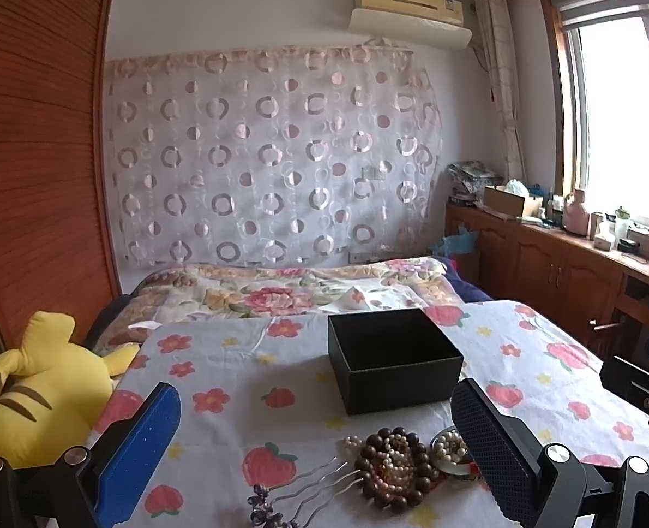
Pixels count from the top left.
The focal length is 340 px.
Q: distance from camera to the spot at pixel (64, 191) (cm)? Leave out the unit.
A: 83.1
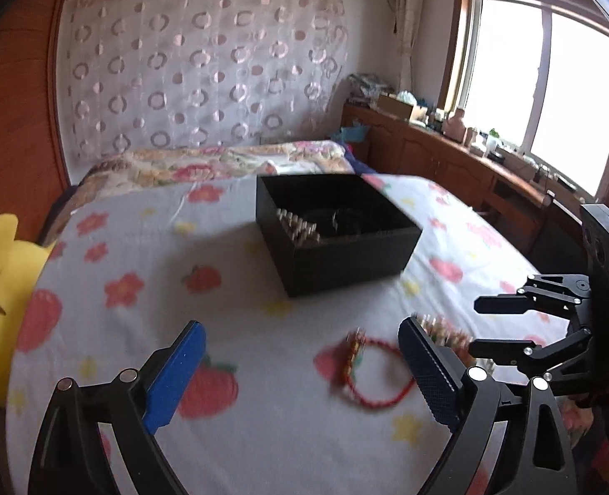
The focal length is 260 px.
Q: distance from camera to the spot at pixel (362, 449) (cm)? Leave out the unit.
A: 11.8
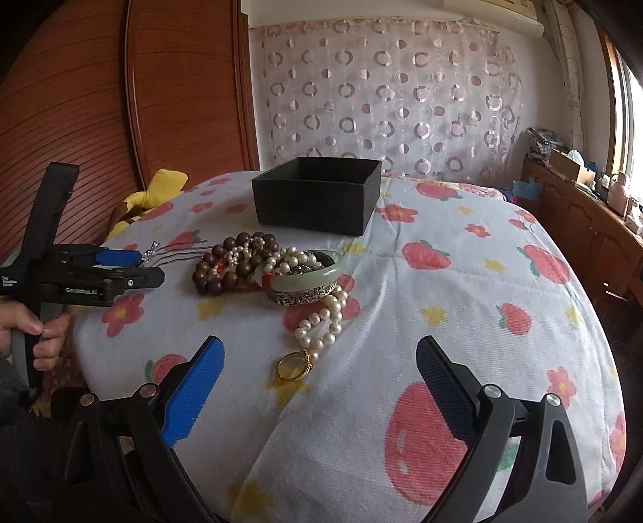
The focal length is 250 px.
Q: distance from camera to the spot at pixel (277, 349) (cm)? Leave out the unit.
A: 14.8
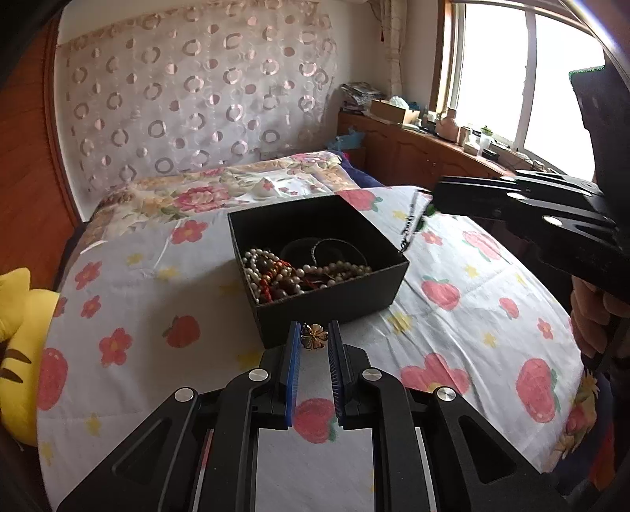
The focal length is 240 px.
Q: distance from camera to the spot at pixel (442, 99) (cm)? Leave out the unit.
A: 140.4
